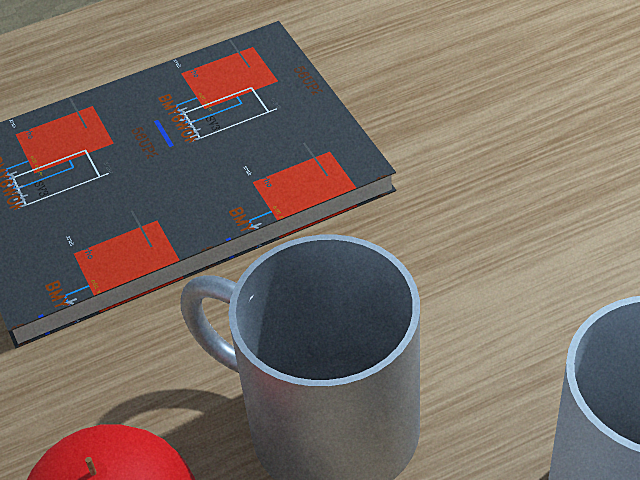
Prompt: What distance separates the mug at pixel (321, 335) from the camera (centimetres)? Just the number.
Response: 58.7

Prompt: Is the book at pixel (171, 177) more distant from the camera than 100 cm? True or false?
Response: False.

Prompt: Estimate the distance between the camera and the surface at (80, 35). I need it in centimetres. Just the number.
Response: 78.2

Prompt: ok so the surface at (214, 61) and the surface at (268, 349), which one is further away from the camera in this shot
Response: surface at (214, 61)

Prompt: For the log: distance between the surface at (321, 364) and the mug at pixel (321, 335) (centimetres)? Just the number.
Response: 1.9

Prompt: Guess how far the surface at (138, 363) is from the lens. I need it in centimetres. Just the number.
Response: 61.0

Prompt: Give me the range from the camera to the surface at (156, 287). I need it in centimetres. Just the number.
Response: 64.0

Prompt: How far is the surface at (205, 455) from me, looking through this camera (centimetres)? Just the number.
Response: 57.3

